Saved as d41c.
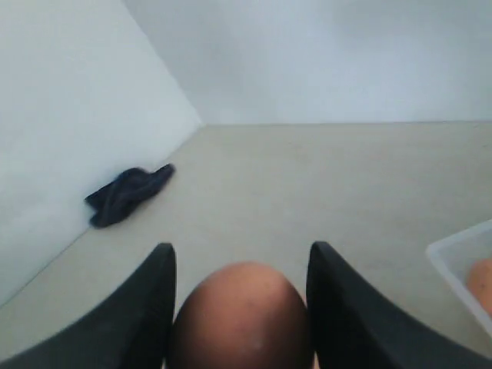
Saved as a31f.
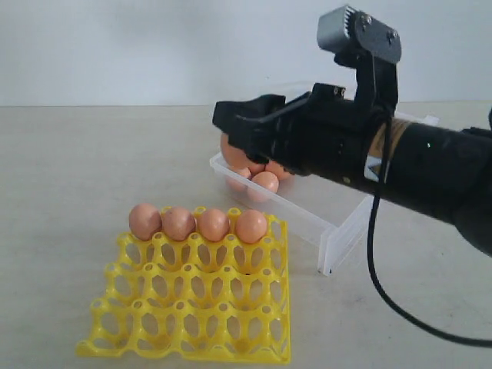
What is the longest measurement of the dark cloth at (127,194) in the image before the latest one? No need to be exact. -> 8 inches.
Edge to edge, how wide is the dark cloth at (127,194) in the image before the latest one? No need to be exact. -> 3 inches.
